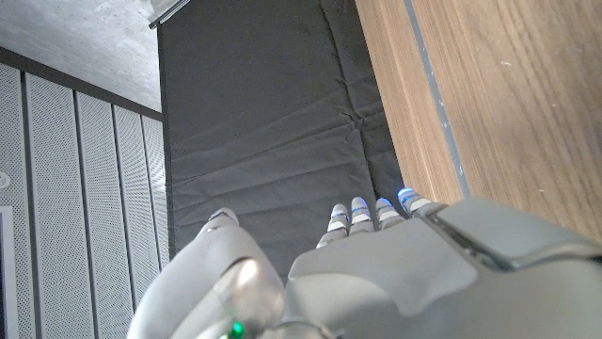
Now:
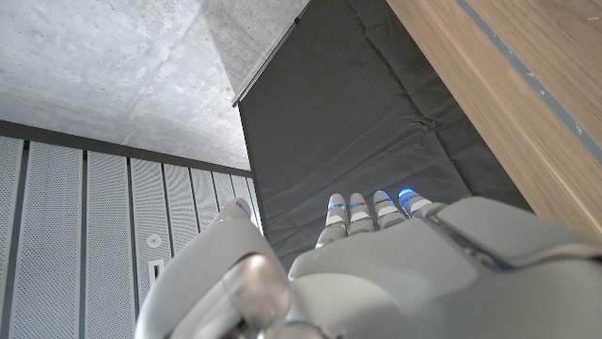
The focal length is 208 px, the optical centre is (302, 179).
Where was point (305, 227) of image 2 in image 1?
[216, 197]
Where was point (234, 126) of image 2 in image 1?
[150, 54]
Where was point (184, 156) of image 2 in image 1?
[67, 72]
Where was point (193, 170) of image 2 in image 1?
[81, 96]
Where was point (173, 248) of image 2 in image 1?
[33, 193]
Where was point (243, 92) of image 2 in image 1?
[166, 12]
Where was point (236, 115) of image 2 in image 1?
[153, 40]
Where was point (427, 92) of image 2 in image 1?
[362, 88]
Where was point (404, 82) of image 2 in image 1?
[345, 69]
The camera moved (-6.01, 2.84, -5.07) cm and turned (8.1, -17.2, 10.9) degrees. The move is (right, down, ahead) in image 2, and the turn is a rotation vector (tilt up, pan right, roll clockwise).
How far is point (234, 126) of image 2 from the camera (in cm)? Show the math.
Same point in image 1: (150, 54)
Lens distortion: small, but non-square pixels can throw off triangulation
Estimated depth ~ 153.4 cm
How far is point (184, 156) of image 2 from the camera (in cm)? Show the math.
Same point in image 1: (67, 72)
Lens distortion: small, but non-square pixels can throw off triangulation
Estimated depth ~ 163.3 cm
